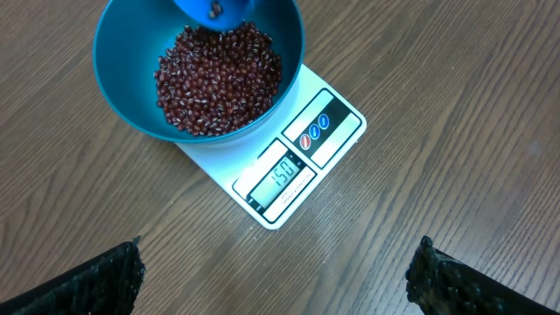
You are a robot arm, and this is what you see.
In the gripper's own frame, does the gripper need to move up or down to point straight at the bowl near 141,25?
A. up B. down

A. up

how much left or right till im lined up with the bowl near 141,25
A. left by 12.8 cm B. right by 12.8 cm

A. left by 12.8 cm

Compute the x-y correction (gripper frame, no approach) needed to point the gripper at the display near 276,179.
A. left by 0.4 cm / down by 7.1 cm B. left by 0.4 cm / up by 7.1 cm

A. left by 0.4 cm / down by 7.1 cm

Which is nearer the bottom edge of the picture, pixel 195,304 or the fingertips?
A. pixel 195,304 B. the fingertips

A. pixel 195,304

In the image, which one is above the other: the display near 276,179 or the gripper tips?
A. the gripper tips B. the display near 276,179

B. the display near 276,179

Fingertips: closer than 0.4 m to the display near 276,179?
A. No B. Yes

B. Yes

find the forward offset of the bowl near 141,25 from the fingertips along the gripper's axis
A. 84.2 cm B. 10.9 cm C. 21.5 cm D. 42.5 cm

C. 21.5 cm

